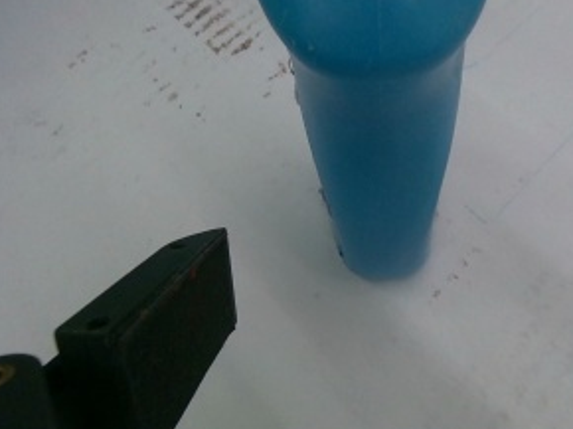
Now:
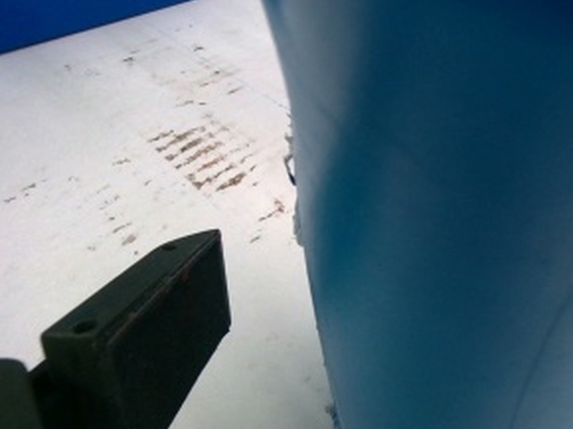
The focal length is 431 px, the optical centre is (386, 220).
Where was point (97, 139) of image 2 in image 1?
[123, 7]
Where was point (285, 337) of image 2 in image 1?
[294, 163]
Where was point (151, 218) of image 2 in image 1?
[185, 79]
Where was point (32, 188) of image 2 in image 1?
[85, 55]
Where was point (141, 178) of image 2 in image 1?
[169, 45]
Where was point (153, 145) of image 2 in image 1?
[171, 13]
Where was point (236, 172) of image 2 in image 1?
[244, 38]
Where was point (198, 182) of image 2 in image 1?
[216, 48]
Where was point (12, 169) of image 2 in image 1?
[63, 37]
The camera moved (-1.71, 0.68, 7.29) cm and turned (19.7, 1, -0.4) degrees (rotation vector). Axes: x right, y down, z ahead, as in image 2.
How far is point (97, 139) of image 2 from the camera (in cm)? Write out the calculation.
Same point in image 1: (123, 7)
Lens distortion: small
With the camera's turn undone = (123, 7) rotated by (-19.7, -1, 0.4) degrees = (140, 167)
Parallax in x = 140 - 97 = 43 px
Pixels from centre = 140 - 386 = -246 px
Depth = (focal length × move right - pixels from centre × move ahead) / parallax = (431 × (-1.71) - (-246) × 7.29) / 43 = (-737.01 - (-1793.34)) / 43 = 1056.33 / 43 = 24.6 cm
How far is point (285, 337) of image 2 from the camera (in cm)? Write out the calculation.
Same point in image 1: (294, 163)
Lens distortion: small
With the camera's turn undone = (294, 163) rotated by (-19.7, -1, 0.4) degrees = (285, 312)
Parallax in y = 312 - 337 = -25 px
Pixels from centre = 312 - 220 = 92 px
Depth = (focal length × move down - pixels from centre × move ahead) / parallax = (431 × 0.68 - 92 × 7.29) / (-25) = (293.08 - 670.68) / (-25) = -377.6 / (-25) = 15.1 cm
